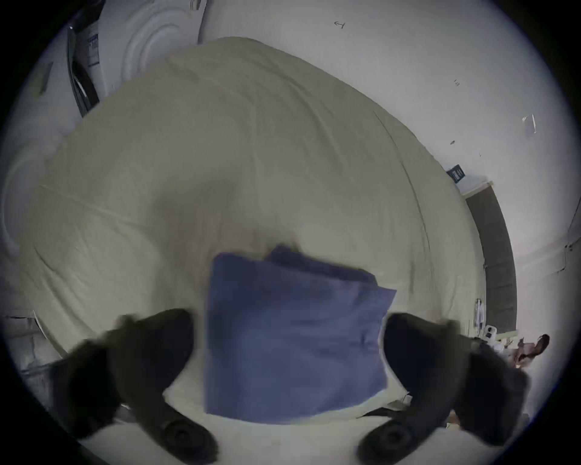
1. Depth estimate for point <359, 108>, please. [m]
0.517m
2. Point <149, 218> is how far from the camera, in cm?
17.1cm
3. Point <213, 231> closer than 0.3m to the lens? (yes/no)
yes
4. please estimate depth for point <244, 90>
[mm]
306mm
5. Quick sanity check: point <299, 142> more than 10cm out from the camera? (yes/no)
yes
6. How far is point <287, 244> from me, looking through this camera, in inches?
9.0in
